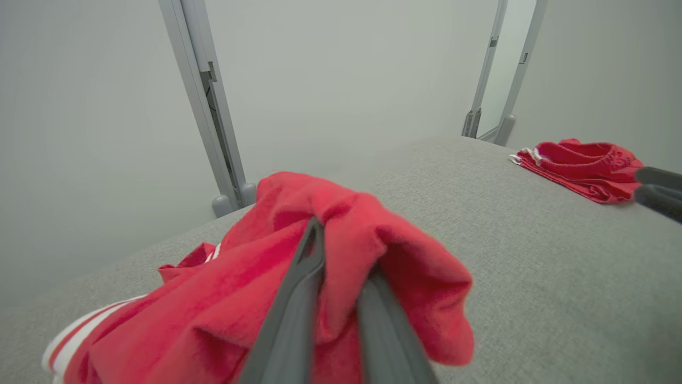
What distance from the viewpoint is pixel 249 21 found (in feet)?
1.49

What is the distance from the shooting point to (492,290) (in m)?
0.22

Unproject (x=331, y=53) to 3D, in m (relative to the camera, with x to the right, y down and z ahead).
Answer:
(-0.019, -0.296, 0.586)

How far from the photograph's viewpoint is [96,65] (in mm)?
350

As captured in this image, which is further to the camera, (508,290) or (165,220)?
(165,220)

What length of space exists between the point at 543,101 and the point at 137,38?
115.0 centimetres

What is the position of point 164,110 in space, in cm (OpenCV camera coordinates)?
(-29.0, -12.6, 43.1)

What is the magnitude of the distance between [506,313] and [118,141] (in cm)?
54.9

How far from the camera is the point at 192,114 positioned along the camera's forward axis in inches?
18.27

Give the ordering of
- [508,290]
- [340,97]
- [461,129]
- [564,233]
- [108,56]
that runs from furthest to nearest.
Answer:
[461,129]
[340,97]
[108,56]
[564,233]
[508,290]

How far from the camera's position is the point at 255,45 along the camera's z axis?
48.0cm

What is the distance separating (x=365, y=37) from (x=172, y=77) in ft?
1.40

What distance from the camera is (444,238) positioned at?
0.903ft

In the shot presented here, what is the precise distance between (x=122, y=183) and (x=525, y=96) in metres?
1.21

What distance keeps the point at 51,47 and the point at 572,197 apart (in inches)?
28.65

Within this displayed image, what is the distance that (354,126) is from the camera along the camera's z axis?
73.2cm

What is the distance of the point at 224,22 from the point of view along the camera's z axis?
0.43 metres

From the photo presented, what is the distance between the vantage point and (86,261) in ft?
1.46

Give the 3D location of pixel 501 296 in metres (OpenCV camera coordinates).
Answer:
(0.134, 0.092, 0.216)

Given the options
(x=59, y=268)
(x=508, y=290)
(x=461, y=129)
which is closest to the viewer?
(x=508, y=290)

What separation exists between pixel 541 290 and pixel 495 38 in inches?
41.20

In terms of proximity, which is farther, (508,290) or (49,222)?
(49,222)

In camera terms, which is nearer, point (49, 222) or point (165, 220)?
point (49, 222)
